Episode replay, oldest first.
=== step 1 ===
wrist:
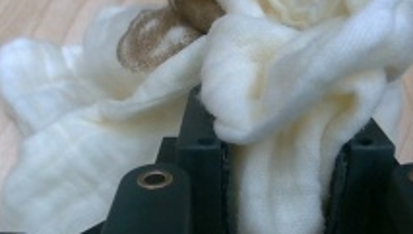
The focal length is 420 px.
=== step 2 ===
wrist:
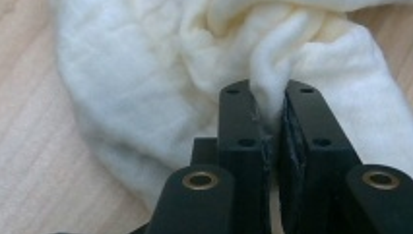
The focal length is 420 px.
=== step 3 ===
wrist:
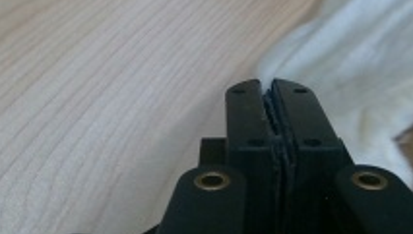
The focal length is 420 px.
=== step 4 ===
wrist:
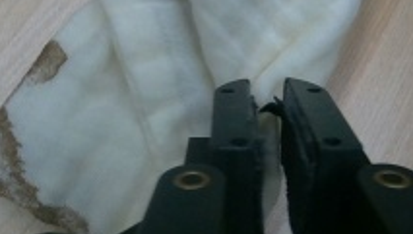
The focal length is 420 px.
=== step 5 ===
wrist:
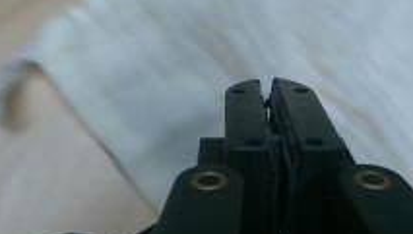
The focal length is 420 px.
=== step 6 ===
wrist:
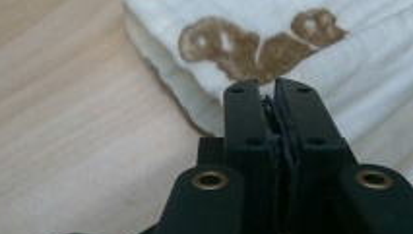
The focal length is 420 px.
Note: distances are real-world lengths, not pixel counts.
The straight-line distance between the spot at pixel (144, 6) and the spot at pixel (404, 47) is 109 millimeters.
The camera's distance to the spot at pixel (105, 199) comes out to 149 millimeters.
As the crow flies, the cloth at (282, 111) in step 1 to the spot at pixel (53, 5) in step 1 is 130 millimeters.
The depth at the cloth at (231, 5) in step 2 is 114 millimeters.
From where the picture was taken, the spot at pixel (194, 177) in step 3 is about 79 millimeters away.
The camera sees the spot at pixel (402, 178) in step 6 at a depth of 74 millimeters.
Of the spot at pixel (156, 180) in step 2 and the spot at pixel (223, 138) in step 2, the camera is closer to the spot at pixel (223, 138) in step 2.
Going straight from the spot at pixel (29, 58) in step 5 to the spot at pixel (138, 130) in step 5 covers 49 millimeters.
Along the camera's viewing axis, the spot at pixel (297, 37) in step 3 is 173 millimeters out.
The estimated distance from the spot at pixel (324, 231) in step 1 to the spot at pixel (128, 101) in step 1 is 65 millimeters.
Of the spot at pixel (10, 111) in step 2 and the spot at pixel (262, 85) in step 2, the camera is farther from the spot at pixel (10, 111) in step 2.
